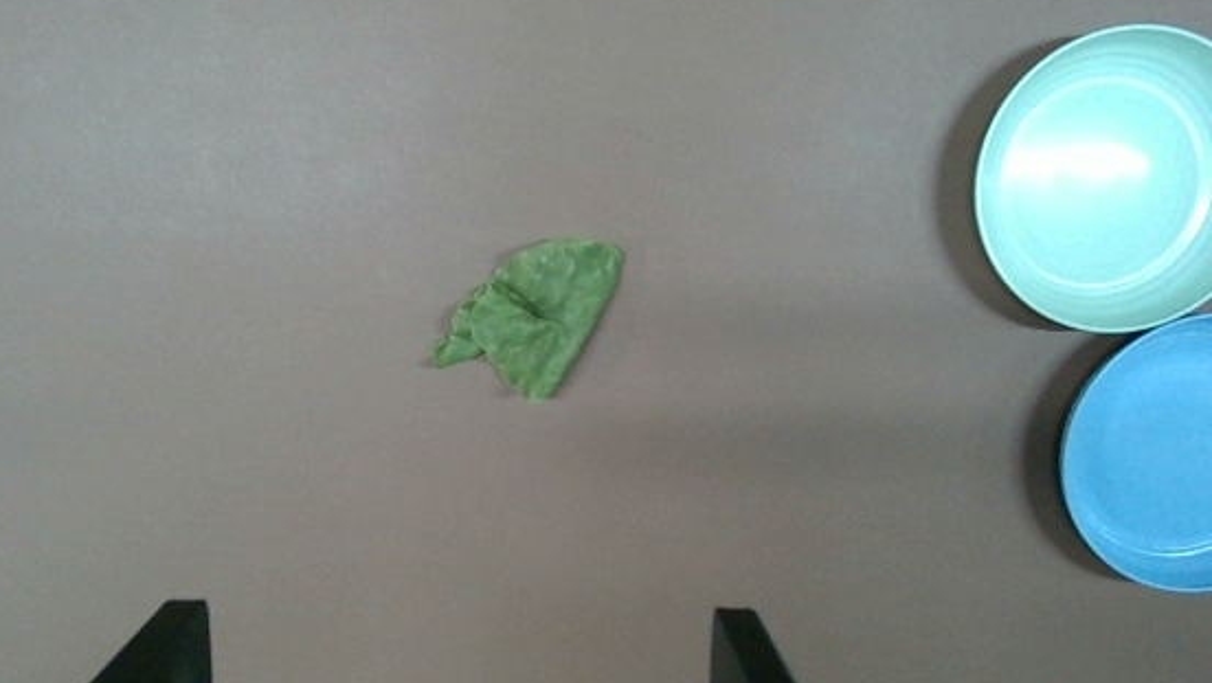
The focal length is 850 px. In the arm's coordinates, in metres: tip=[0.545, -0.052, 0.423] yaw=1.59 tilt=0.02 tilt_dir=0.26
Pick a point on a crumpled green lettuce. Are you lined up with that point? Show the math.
Crumpled green lettuce: at (536, 315)
Going straight down, the gripper lands at: (499, 355)
Error right in the image ≈ 0.027 m
Error up in the image ≈ 0.026 m
Image right, in the arm's axes = (cos(yaw), sin(yaw)) = (cos(1.59), sin(1.59)) = (-0.019, 1.000)
Image up, in the arm's axes = (-sin(yaw), cos(yaw)) = (-1.000, -0.019)
Move = error right × image right + error up × image up = 0.027 × (-0.019, 1.000) + 0.026 × (-1.000, -0.019) = (-0.027, 0.027) m
New position = tip + move = (0.545, -0.052) + (-0.027, 0.027) = (0.518, -0.025) m
Length of the move = √((-0.027)² + 0.027²) = 0.038 m
Lined up (within 0.02 m)? 0.038 ≥ 0.02, so no
